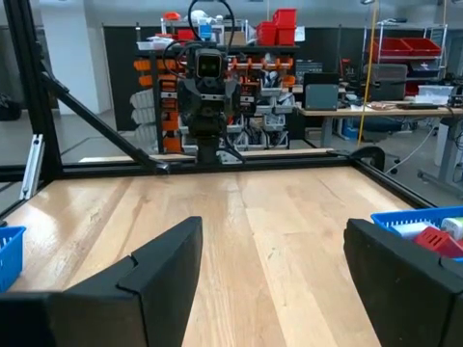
What distance along the pointing axis separates the jaws from the red plug block at (x=434, y=239)?
Answer: 20.8 cm
Need to align with the red plug block at (x=434, y=239): what's my horizontal and vertical correction?
Answer: 20.8 cm to the right, then 13.7 cm down
